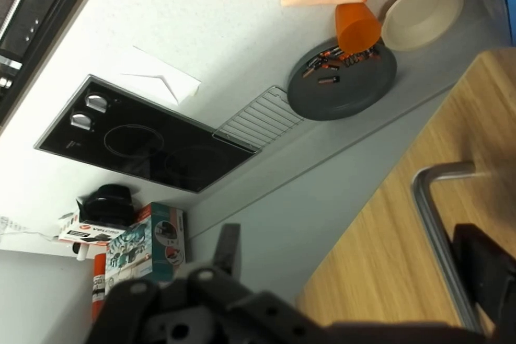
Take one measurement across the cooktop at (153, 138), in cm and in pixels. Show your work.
Physical size: about 48.8 cm
Edges: (62, 111), (239, 164)
Apparent size = sqrt((239 - 62)^2 + (164 - 111)^2) = 185 px
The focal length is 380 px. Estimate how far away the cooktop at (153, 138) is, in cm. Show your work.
Depth = focal length * physical size / apparent size = 380 * 48.8 / 185 = 100.2 cm
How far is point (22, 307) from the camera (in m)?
1.427
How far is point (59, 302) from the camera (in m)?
1.513
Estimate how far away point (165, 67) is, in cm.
78.6
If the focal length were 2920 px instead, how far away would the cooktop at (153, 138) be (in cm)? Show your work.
Depth = focal length * physical size / apparent size = 2920 * 48.8 / 185 = 770.2 cm
